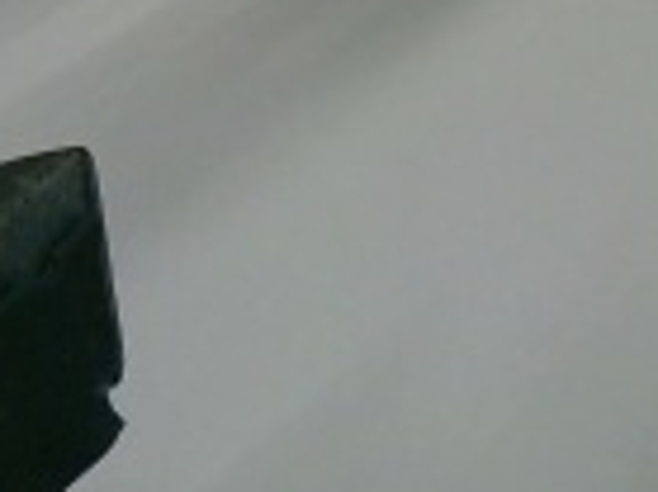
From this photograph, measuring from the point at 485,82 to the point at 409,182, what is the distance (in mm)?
34

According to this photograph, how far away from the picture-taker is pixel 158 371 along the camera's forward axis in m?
0.190

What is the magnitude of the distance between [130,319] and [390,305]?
0.051 meters

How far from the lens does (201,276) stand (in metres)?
0.204

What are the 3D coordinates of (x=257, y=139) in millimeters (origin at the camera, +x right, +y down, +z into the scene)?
(-14, -23, 231)

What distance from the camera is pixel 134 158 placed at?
0.785 ft

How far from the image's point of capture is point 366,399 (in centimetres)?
17.1

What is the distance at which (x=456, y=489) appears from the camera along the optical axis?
15.3 centimetres

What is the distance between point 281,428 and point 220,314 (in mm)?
32

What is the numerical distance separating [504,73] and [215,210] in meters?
0.069

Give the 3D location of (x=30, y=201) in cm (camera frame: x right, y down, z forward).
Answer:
(-2.4, -0.4, 8.9)

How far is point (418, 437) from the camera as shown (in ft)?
0.531

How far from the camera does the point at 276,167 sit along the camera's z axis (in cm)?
22.2

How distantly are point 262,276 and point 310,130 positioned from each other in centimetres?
4.4

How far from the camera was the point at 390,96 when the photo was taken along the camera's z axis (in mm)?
229

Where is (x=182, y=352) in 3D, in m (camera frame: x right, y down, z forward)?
(-0.025, 0.019, 0.191)

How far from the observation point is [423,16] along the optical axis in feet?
0.815
